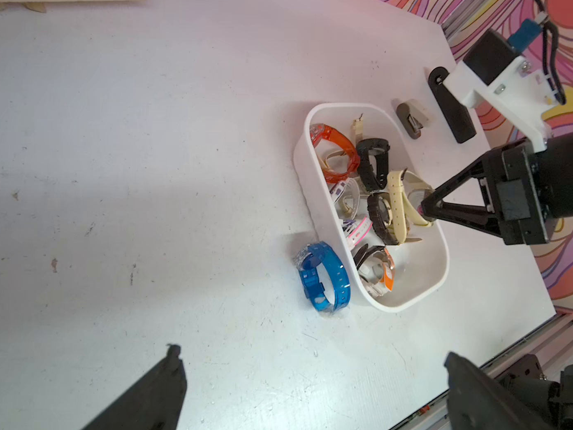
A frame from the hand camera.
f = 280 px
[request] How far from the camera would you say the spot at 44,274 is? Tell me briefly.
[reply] Relative to the camera, the spot at 44,274 sits at a depth of 9.5 inches.
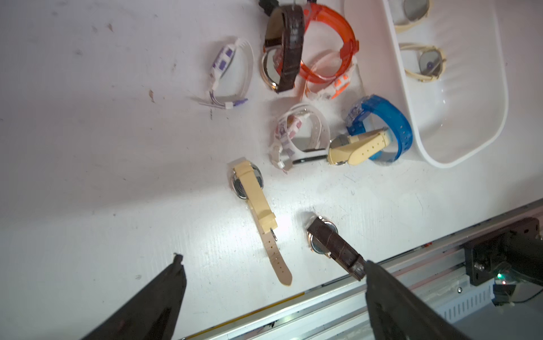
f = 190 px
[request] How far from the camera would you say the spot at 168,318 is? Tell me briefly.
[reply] Relative to the camera, the spot at 168,318 sits at a depth of 3.4 inches.
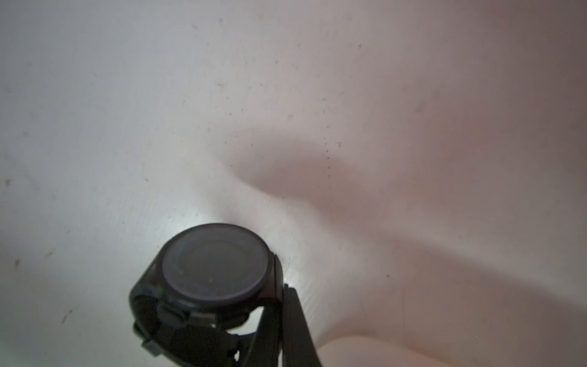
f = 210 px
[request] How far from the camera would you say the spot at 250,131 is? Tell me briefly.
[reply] Relative to the camera, the spot at 250,131 sits at a depth of 4.8 inches.
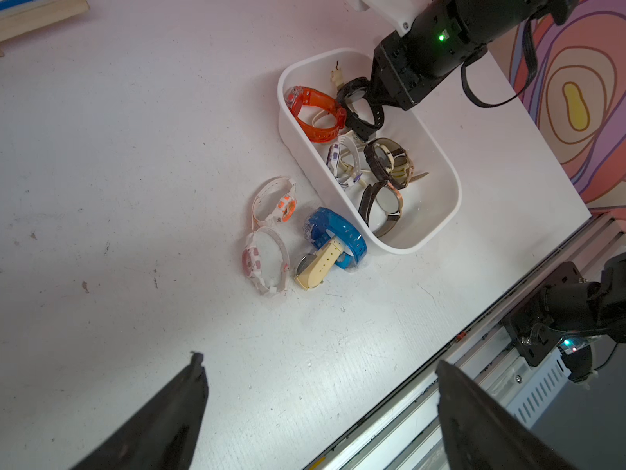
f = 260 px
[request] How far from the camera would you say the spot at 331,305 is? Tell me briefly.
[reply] Relative to the camera, the spot at 331,305 sits at a depth of 12.1 inches.
